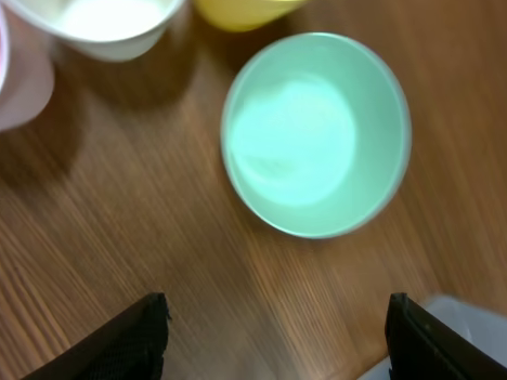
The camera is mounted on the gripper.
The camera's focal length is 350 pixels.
<question>Which side of the image is free of the pink cup, left or right?</question>
<answer>Right</answer>
<question>Which half of the photo would a careless crop have to discard to lose the pink cup, left or right?</question>
<answer>Left</answer>
